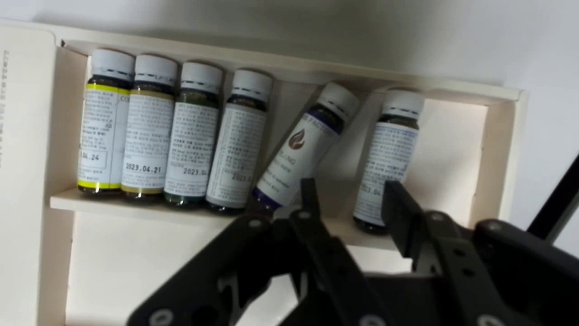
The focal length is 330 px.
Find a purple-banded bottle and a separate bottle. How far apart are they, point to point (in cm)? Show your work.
Purple-banded bottle: at (298, 153), depth ~ 17.8 cm
Separate bottle: at (388, 153), depth ~ 17.7 cm
Gap across the image ~ 4.8 cm
Depth gap = 17.8 - 17.7 = 0.1 cm
Straight-line distance = sqrt(gap across the image**2 + depth gap**2) = sqrt(4.8**2 + 0.1**2) = 4.8 cm
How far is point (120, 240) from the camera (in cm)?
20.0
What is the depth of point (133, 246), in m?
0.201
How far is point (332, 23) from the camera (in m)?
0.196
